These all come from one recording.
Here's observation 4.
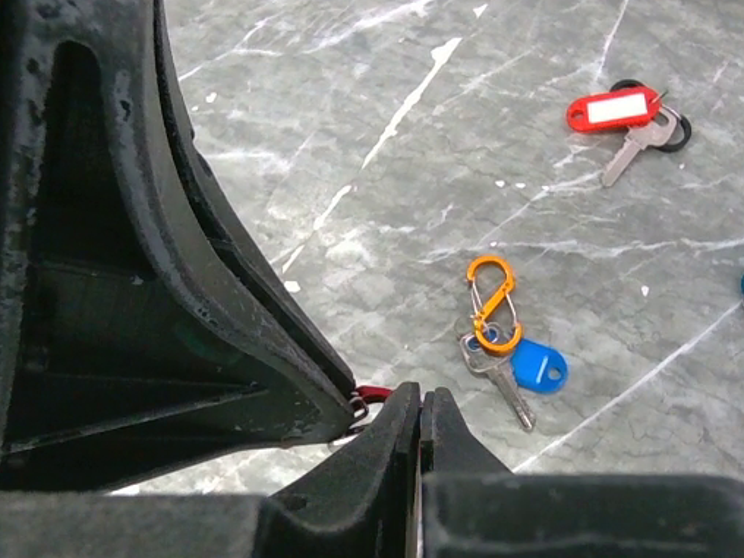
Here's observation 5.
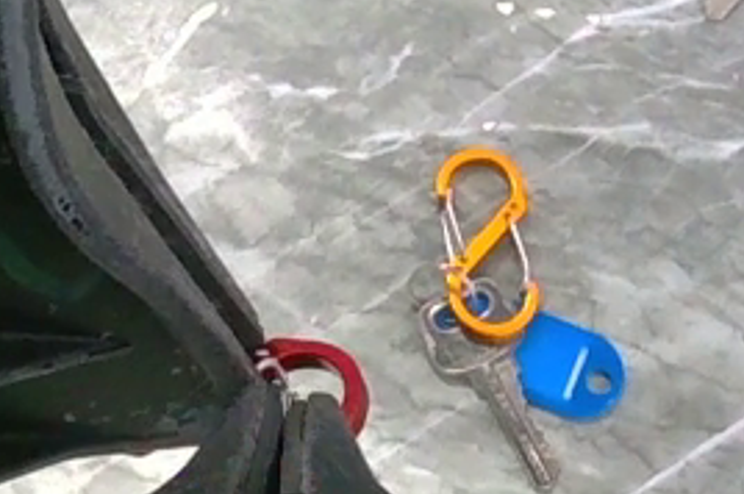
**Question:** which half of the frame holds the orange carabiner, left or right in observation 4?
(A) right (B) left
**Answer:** (A)

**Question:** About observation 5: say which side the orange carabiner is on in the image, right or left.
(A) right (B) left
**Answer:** (A)

